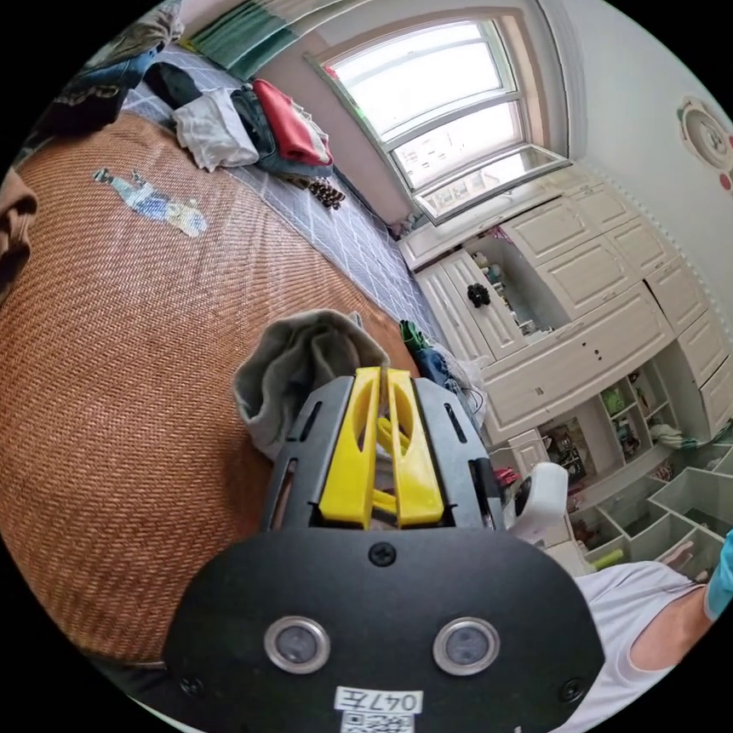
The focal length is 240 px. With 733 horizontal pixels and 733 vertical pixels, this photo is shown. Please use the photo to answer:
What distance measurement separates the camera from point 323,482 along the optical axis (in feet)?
0.227

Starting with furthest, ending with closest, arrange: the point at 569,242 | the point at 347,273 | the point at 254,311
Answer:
the point at 569,242
the point at 347,273
the point at 254,311

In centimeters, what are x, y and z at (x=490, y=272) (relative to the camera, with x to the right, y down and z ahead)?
(133.3, -102.6, 226.5)

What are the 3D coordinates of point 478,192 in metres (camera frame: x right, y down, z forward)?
(1.257, -2.020, 2.143)

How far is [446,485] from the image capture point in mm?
66

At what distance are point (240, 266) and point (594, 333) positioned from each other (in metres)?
2.334

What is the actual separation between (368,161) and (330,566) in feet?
9.168

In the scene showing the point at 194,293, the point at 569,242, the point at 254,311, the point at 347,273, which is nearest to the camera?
the point at 194,293

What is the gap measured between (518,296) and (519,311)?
18.8 centimetres

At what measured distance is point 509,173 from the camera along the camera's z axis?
78.61 inches

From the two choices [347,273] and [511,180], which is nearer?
[347,273]

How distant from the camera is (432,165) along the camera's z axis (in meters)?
2.341

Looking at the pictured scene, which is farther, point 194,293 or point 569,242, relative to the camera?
point 569,242

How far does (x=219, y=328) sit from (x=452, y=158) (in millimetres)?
3532

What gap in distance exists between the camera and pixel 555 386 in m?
1.520

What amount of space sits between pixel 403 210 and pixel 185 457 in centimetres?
309.7

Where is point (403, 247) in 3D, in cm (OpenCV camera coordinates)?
(41.1, -136.3, 252.3)

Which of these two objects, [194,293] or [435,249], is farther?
[435,249]

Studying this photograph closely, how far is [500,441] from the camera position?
1.660 metres

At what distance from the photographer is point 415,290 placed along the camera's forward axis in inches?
88.99

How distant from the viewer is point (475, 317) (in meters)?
2.004

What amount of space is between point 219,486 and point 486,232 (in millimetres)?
2789

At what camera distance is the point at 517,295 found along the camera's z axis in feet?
7.263
